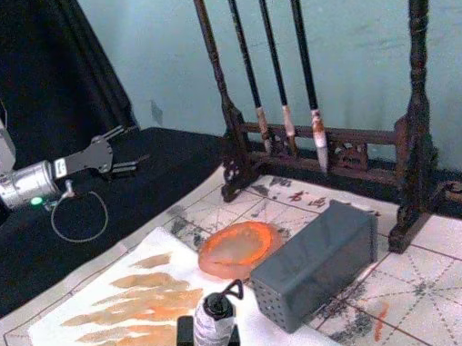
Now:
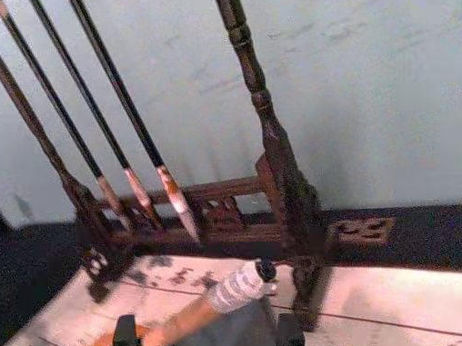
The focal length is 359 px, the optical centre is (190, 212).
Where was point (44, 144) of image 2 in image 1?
[216, 70]
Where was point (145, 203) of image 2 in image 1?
[290, 134]
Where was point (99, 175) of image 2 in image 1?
[259, 105]
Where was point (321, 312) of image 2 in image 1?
[411, 243]
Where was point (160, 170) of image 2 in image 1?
[314, 111]
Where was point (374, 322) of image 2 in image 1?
[452, 258]
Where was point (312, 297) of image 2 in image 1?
[408, 231]
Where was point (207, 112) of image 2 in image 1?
[357, 64]
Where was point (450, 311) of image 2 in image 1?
out of view
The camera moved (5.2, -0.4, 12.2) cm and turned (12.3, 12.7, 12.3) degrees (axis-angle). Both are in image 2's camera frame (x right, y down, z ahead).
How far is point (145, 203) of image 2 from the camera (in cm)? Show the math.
Match in image 1: (290, 134)
Lens distortion: small
Corrected for the turn = (290, 134) rotated by (-12.3, -12.7, -12.3) degrees = (197, 203)
Parallax in x = 197 − 145 = 52 px
Pixels from centre = 197 − 190 = 7 px
Depth = (focal length × move right − pixels from centre × move ahead) / parallax = (359 × 5.2 − 7 × 12.2) / 52 = (1866.8 − 85.4) / 52 = 1781.4 / 52 = 34.3 cm
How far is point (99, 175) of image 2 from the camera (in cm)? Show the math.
Match in image 1: (259, 105)
Lens distortion: small
Corrected for the turn = (259, 105) rotated by (-12.3, -12.7, -12.3) degrees = (163, 182)
Parallax in x = 163 − 99 = 64 px
Pixels from centre = 163 − 190 = -27 px
Depth = (focal length × move right − pixels from centre × move ahead) / parallax = (359 × 5.2 − (-27) × 12.2) / 64 = (1866.8 − (-329.4)) / 64 = 2196.2 / 64 = 34.3 cm
